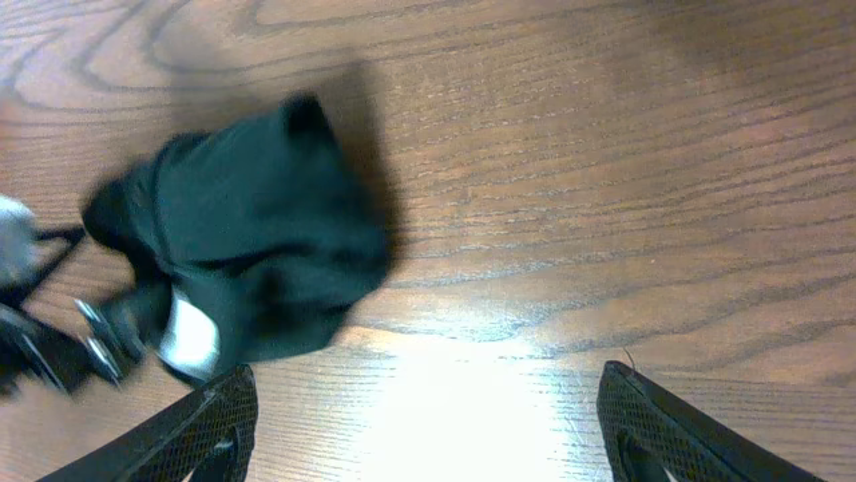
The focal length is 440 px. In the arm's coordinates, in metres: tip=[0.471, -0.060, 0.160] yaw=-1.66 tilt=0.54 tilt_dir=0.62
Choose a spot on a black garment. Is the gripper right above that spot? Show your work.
Black garment: pixel (238, 221)
Where the gripper would land: (530, 293)
Error right in the image ≈ -0.168 m
Error up in the image ≈ 0.040 m
Image right, in the arm's axes = (cos(yaw), sin(yaw)) = (cos(-1.66), sin(-1.66)) = (-0.089, -0.996)
Image up, in the arm's axes = (-sin(yaw), cos(yaw)) = (0.996, -0.089)
Move = error right * image right + error up * image up = -0.168 * (-0.089, -0.996) + 0.040 * (0.996, -0.089) = (0.055, 0.164) m
Goal = tip + move = (0.471, -0.060) + (0.055, 0.164) = (0.526, 0.104) m
Distance to move = sqrt(0.055^2 + 0.164^2) = 0.173 m
Lined up (within 0.02 m)? 0.173 >= 0.02, so no
